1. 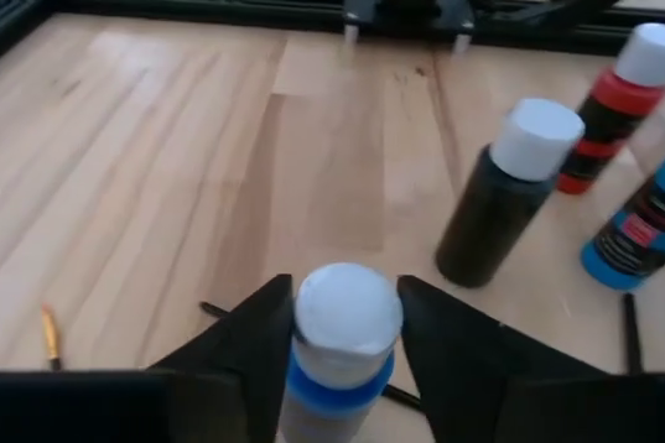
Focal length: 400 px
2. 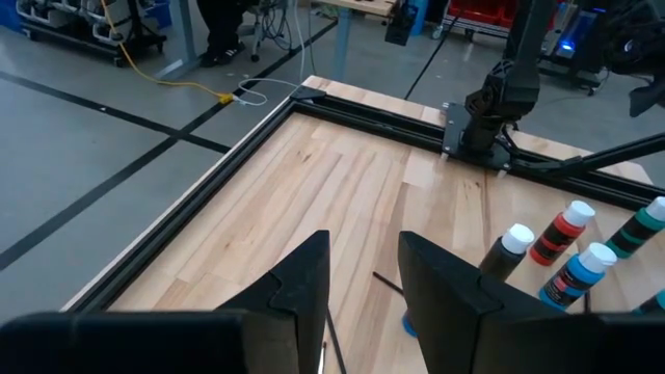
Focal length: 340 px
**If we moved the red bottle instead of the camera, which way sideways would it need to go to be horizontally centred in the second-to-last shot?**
left

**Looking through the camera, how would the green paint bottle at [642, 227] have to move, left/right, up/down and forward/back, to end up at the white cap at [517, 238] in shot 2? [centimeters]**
22.9 centimeters left, 0.1 centimeters down, 9.9 centimeters back

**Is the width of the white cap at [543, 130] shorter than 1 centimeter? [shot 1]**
no

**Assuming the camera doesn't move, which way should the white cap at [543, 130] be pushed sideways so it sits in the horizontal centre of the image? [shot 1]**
left

